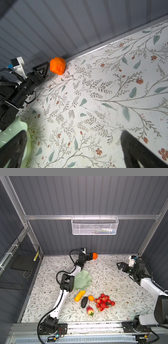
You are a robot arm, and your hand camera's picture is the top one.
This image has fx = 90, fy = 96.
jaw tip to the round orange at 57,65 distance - 35.3 cm
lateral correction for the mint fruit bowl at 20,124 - Left
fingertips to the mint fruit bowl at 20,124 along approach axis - 19.3 cm
